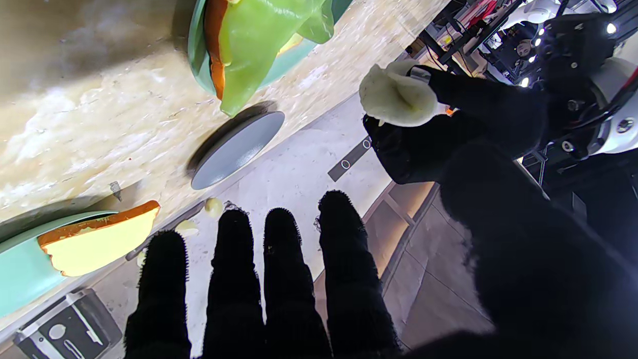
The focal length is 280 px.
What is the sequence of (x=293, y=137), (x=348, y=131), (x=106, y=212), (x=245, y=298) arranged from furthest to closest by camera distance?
(x=348, y=131), (x=293, y=137), (x=106, y=212), (x=245, y=298)

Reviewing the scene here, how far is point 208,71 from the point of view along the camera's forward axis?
0.630ft

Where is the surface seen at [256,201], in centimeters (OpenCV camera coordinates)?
(-15.7, 5.5, 68.4)

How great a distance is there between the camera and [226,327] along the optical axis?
8.8 centimetres

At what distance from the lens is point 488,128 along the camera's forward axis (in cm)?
21.8

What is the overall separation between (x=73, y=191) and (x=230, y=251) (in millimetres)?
211

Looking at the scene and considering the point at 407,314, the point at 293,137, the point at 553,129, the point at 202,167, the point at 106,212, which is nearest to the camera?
the point at 553,129

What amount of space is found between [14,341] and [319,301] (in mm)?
529

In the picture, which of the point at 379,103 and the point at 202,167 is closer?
the point at 379,103

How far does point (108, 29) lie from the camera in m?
0.137

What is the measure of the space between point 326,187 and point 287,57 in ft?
1.803

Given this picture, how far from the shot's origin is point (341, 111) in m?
0.927

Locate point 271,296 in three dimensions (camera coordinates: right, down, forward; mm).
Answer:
(-19, 45, 107)

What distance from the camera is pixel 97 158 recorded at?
21.6cm

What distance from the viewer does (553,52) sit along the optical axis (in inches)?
8.82

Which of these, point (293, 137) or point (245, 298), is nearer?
point (245, 298)

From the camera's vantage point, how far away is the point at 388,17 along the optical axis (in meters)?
0.483

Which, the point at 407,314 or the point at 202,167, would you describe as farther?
the point at 407,314

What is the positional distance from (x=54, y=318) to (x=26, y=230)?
0.300 metres

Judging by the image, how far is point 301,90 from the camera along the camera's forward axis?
1.542ft

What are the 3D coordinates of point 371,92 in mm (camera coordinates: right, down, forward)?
(38, -64, 206)

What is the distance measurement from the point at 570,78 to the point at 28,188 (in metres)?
0.413

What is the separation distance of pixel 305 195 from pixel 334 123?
273 millimetres
